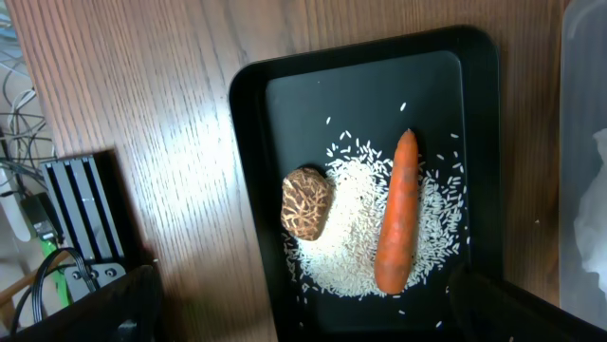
the black tray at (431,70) along-axis offset from the jaw tips: 17.7 cm
the carrot along-axis offset from the jaw tips: 13.1 cm
the black tray alignment move from the gripper's centerline: right 9.7 cm / up 3.8 cm
the carrot lateral displacement relative to the gripper: right 7.6 cm
